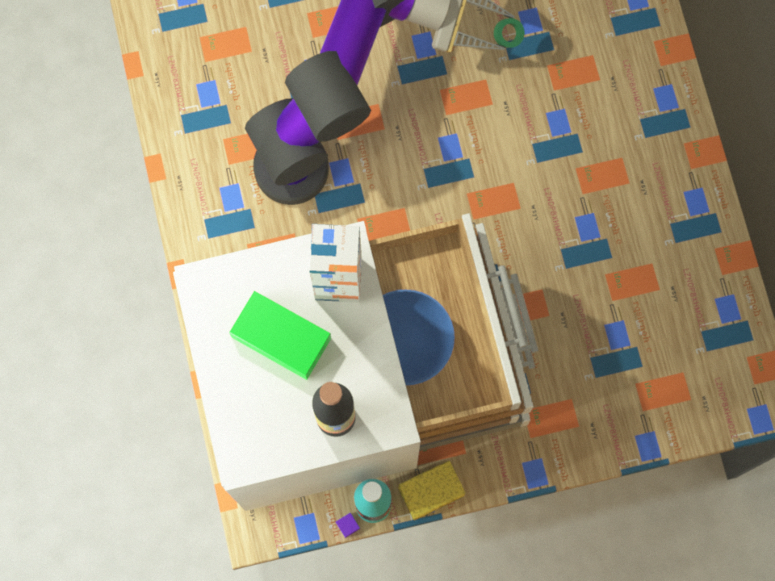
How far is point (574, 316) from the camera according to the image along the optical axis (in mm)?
2827

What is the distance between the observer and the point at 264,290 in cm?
249.0

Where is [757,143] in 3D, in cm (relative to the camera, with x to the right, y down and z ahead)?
(61.4, -24.5, 268.5)

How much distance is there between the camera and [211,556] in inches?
134.57

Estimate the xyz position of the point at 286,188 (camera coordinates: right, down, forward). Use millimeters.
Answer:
(-178, -180, 2844)

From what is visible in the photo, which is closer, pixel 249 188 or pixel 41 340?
pixel 249 188

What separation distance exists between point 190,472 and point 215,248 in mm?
769

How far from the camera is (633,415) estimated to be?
9.148 ft

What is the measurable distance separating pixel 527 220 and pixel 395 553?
2.970ft

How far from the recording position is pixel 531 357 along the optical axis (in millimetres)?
2758

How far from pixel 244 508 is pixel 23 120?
4.328ft

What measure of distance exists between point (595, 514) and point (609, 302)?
0.76 metres

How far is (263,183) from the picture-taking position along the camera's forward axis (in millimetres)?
2846

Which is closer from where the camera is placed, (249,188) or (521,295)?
(521,295)

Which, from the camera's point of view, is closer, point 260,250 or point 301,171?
point 260,250

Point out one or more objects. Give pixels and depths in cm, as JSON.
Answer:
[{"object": "box", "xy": [336, 262], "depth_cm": 230.0}, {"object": "bottle", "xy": [333, 409], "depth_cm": 226.8}]

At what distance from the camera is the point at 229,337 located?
2473mm

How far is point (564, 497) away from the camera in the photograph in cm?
344.5
